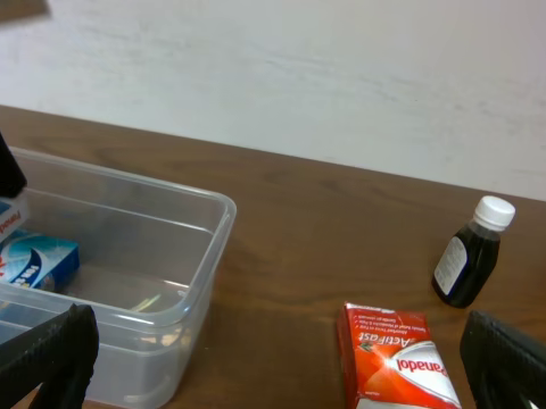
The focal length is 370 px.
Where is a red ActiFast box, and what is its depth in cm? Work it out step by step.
Pixel: (394, 370)
Opposite edges: (341, 356), (439, 356)
Span in the image = 439 - 341 = 98 px
True span ≈ 6.9 cm
Distance from the camera = focal length × true span / span in the image = 370 × 6.9 / 98 = 26.1 cm
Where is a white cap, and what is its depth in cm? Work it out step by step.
Pixel: (495, 210)
Opposite edges: (487, 227), (501, 199)
Span in the image = √((501 - 487)² + (227 - 199)²) = 31 px
True span ≈ 2.9 cm
Distance from the camera = focal length × true span / span in the image = 370 × 2.9 / 31 = 34.6 cm
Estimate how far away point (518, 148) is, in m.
0.597
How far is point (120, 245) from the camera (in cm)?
30.3
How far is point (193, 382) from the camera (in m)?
0.255
